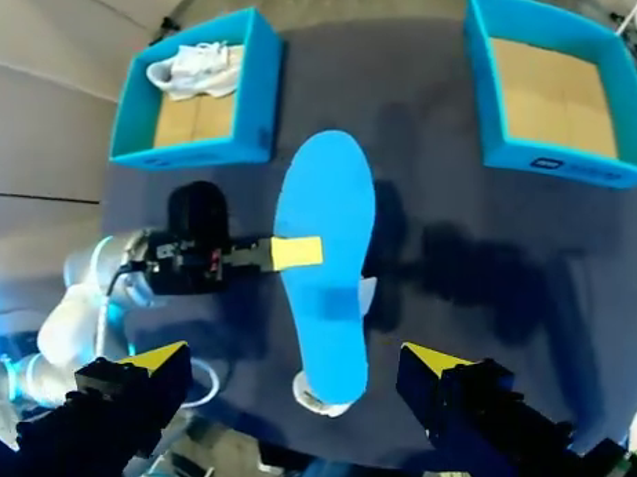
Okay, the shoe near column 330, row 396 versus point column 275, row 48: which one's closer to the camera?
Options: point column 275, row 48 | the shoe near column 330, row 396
the shoe near column 330, row 396
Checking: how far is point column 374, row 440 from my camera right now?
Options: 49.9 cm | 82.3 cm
49.9 cm
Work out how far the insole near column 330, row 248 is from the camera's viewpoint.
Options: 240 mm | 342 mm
240 mm
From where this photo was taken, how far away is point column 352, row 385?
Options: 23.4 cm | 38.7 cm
23.4 cm
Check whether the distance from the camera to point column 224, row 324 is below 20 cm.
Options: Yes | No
No
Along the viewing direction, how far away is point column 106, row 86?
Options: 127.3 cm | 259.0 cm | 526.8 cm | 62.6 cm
127.3 cm
